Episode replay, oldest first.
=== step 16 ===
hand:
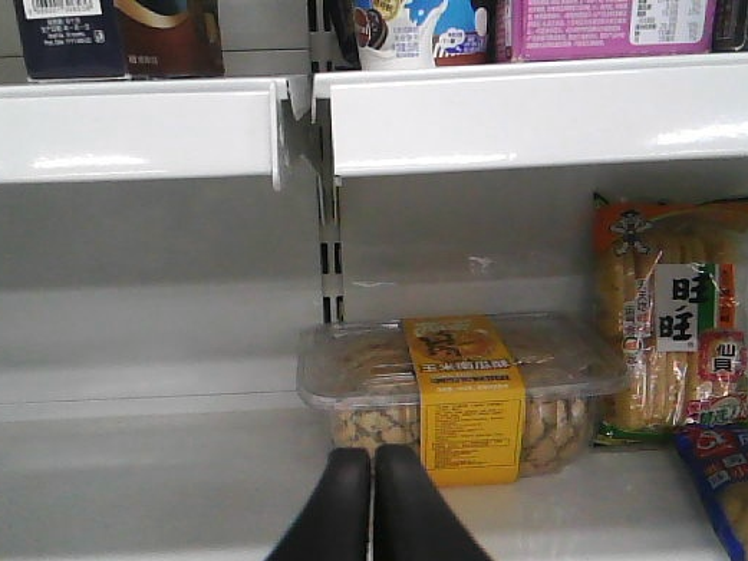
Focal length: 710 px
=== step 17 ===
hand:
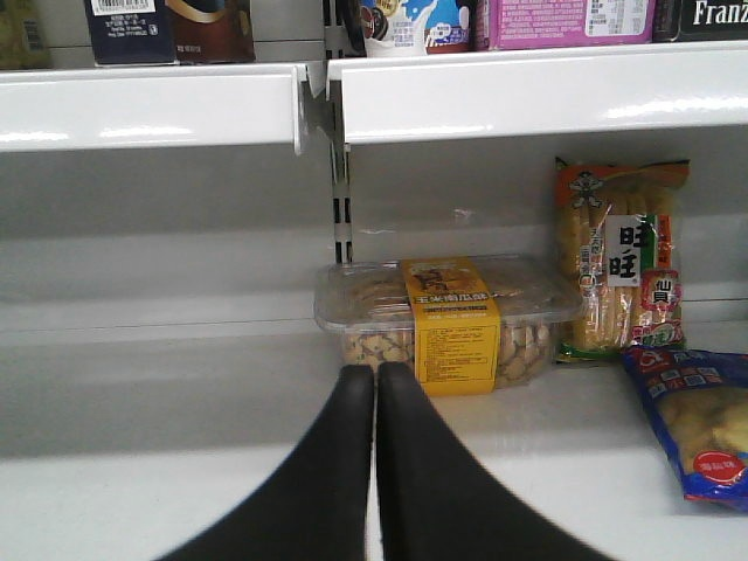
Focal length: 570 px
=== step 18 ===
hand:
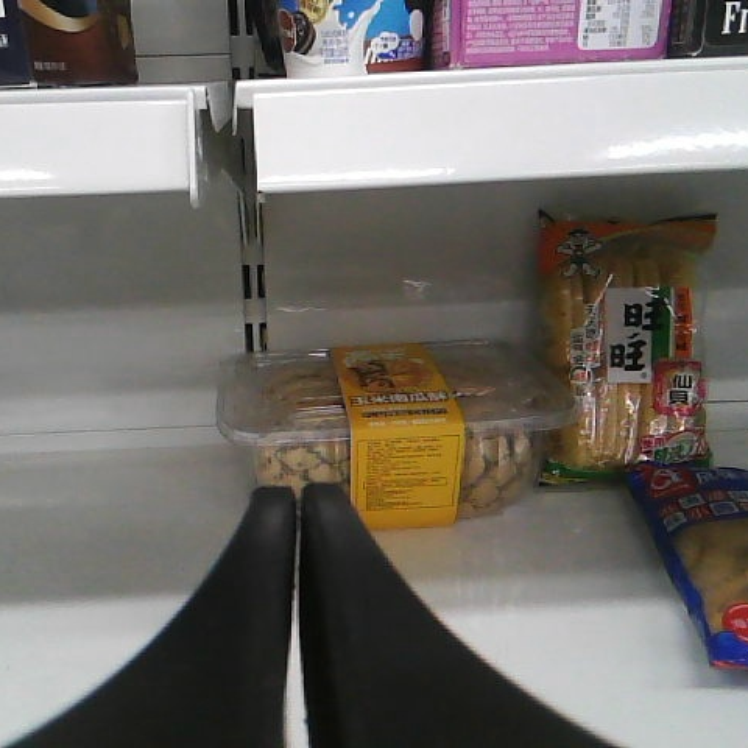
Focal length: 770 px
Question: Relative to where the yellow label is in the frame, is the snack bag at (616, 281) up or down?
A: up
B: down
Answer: A

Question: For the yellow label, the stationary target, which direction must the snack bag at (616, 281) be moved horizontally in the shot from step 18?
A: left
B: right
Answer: A

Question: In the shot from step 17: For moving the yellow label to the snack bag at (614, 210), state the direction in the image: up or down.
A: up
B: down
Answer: A

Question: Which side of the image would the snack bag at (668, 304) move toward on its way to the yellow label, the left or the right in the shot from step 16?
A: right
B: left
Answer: B

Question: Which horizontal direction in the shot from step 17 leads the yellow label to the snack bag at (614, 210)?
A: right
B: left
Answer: A

